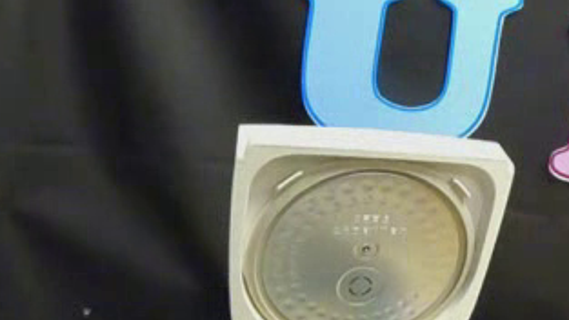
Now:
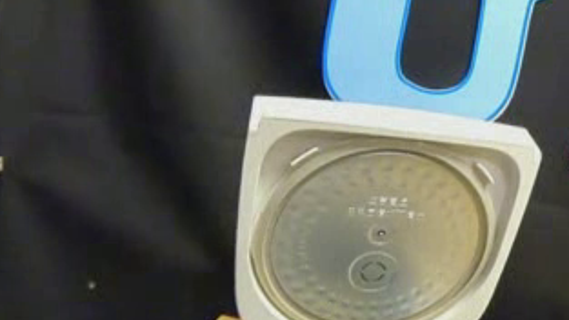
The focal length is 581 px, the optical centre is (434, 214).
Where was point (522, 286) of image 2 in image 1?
[504, 292]
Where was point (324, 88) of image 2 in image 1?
[304, 110]
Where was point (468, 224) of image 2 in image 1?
[448, 237]
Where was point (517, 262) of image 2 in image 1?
[498, 270]
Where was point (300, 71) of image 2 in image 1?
[280, 95]
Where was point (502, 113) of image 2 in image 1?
[478, 127]
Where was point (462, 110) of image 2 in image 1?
[439, 126]
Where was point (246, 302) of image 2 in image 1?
out of view
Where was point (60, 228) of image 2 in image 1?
[54, 255]
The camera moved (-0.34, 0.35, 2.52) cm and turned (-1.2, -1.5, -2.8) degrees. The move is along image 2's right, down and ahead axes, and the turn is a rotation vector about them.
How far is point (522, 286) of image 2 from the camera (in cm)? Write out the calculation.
In image 1: (504, 292)
Lens distortion: too large to triangulate
Depth ≈ 88.1 cm
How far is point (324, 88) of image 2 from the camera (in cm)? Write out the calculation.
In image 1: (304, 110)
Lens distortion: too large to triangulate
Depth ≈ 78.8 cm
